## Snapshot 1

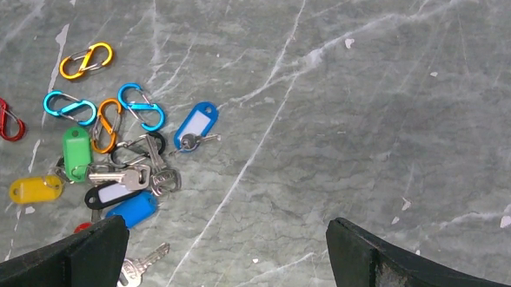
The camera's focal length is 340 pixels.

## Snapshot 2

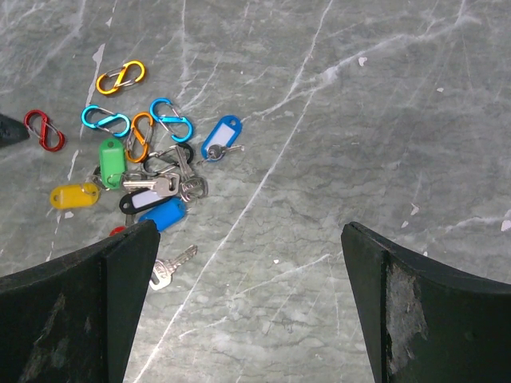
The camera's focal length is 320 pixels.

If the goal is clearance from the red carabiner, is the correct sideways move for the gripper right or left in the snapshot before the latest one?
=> Right.
